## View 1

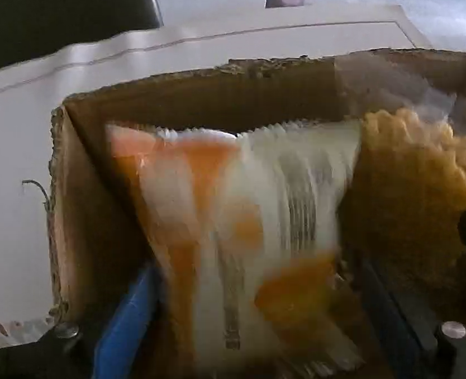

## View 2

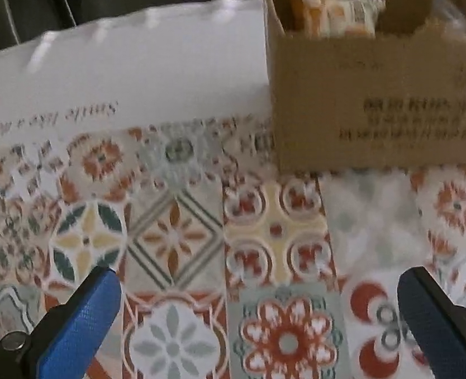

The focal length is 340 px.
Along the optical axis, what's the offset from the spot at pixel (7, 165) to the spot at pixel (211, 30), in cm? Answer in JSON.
{"answer_cm": 10.1}
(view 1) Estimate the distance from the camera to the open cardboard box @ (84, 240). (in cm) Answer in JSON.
{"answer_cm": 12.4}
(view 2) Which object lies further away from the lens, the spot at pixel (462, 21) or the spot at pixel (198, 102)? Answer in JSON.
{"answer": "spot at pixel (198, 102)"}
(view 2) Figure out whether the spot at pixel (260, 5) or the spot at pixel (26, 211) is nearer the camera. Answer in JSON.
{"answer": "spot at pixel (26, 211)"}
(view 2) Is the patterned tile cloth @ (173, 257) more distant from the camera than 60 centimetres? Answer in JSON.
{"answer": false}
